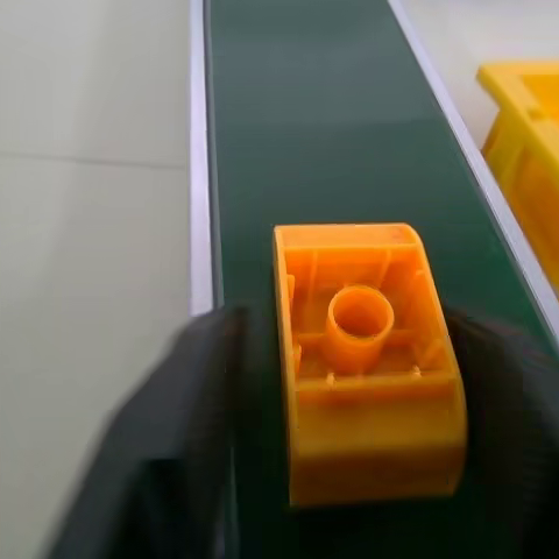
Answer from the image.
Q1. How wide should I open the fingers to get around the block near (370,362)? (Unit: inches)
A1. 1.3

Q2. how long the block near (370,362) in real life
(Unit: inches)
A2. 2.3

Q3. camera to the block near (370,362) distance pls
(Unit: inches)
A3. 3.8

